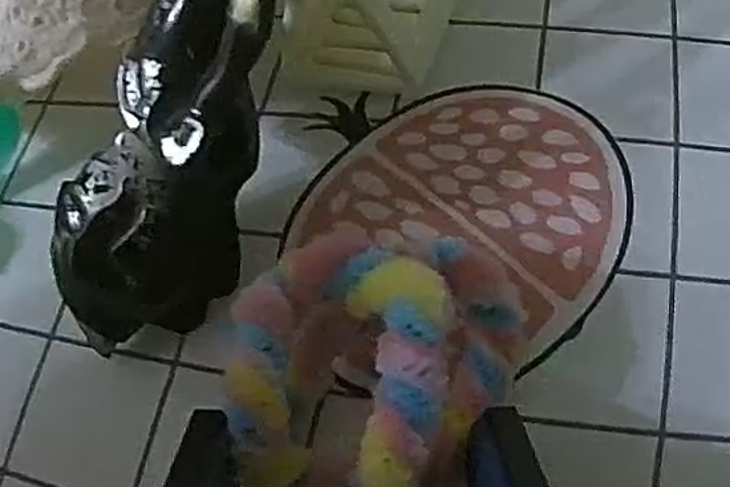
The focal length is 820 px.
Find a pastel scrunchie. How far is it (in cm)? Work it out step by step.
Position in the image: (437, 311)
Edge pixels: (235, 345), (464, 442)
Size in pixels = sqrt((464 - 235)^2 + (442 - 345)^2) = 249 px
Real size ≈ 3.6 cm
Distance from the camera = focal length * real size / size in pixels = 820 * 3.6 / 249 = 11.9 cm
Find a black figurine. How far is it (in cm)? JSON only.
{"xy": [142, 232], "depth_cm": 13.4}
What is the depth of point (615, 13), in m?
0.175
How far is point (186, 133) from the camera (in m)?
0.121
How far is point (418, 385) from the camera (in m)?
0.110
